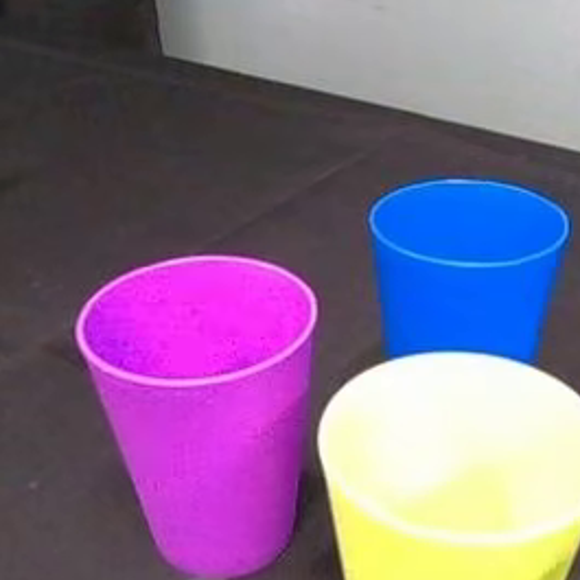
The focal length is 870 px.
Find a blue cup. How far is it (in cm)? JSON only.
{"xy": [489, 235], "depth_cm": 30.8}
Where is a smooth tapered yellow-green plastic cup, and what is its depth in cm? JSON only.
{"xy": [465, 460], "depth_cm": 22.5}
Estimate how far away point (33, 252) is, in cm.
43.0
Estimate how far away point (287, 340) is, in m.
0.26
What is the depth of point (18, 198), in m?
0.48
